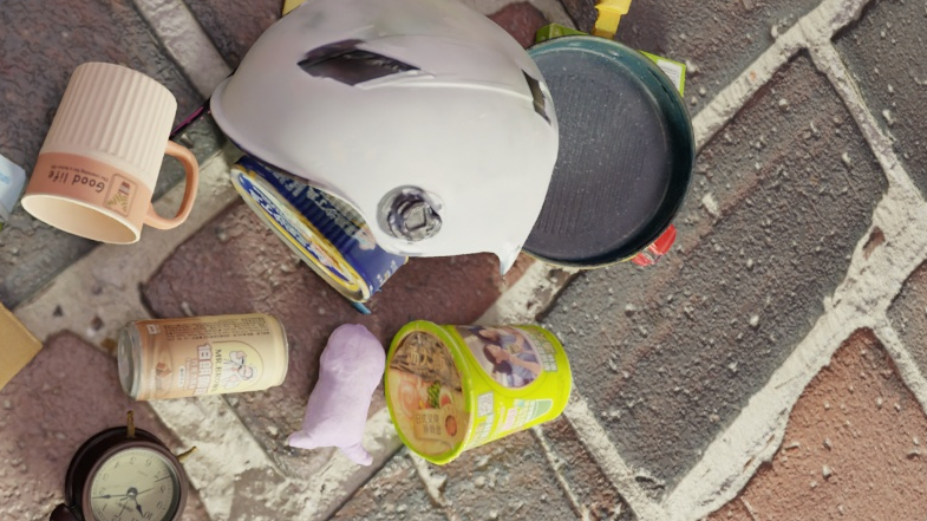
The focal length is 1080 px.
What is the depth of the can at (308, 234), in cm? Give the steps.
Edge pixels: (239, 160), (383, 285)
Real size ≈ 14.7 cm
Size in the image = √((383 − 239)² + (285 − 160)²) = 191 px
Depth = focal length × real size ÷ size in the image = 1080 × 14.7 ÷ 191 = 83.1 cm
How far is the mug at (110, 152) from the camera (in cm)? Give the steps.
Edge pixels: (146, 74), (81, 237)
Real size ≈ 12.5 cm
Size in the image = √((146 − 81)² + (237 − 74)²) = 175 px
Depth = focal length × real size ÷ size in the image = 1080 × 12.5 ÷ 175 = 77.1 cm
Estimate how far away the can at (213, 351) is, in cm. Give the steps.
Edge pixels: (116, 361), (288, 351)
Real size ≈ 12.7 cm
Size in the image = √((288 − 116)² + (361 − 351)²) = 172 px
Depth = focal length × real size ÷ size in the image = 1080 × 12.7 ÷ 172 = 79.7 cm
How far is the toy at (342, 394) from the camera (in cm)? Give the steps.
Edge pixels: (362, 325), (330, 448)
Real size ≈ 10.1 cm
Size in the image = √((362 − 330)² + (448 − 325)²) = 127 px
Depth = focal length × real size ÷ size in the image = 1080 × 10.1 ÷ 127 = 85.9 cm
